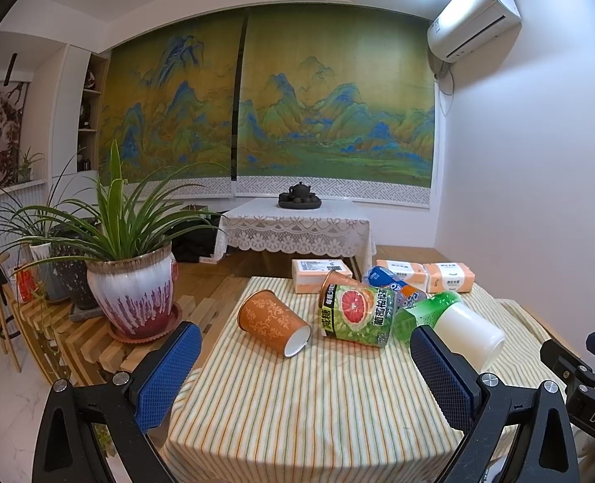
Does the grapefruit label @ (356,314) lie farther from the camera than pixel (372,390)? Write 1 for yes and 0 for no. 1
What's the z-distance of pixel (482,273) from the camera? 119.2 cm
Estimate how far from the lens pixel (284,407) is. 23.9 cm
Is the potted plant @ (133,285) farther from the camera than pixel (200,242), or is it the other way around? Pixel (200,242)
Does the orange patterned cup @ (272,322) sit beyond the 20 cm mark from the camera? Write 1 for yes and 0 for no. 1
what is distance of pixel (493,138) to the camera 103.2 cm
